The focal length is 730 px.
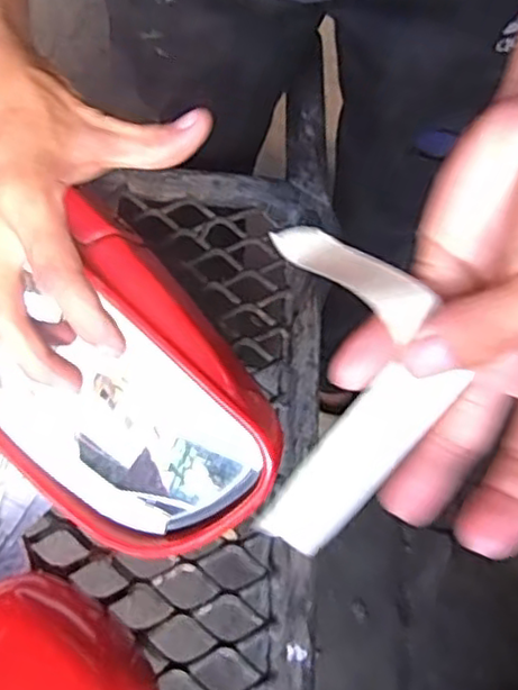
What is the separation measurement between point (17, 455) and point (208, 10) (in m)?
0.334

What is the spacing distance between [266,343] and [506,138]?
297 millimetres

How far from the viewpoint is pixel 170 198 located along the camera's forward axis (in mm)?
536

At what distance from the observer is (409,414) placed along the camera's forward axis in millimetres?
237

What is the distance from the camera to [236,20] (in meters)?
0.515

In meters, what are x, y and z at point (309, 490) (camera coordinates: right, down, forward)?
(0.016, 0.050, 0.265)

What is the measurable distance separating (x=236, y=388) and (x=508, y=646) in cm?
73.4

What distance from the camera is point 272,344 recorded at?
0.504m

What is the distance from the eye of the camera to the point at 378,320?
22.3 cm

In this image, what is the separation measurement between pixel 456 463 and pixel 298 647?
0.193 metres

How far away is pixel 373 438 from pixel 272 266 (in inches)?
11.96

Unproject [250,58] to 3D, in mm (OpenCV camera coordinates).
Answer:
(-8, -220, 544)

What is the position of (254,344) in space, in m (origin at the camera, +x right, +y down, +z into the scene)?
(-0.005, -0.002, 0.498)

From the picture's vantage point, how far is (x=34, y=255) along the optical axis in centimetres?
26.3

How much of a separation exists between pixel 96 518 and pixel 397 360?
9.03 inches

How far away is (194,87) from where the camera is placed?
0.540 meters

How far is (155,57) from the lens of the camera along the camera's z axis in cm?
53.4

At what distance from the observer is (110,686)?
1.125ft
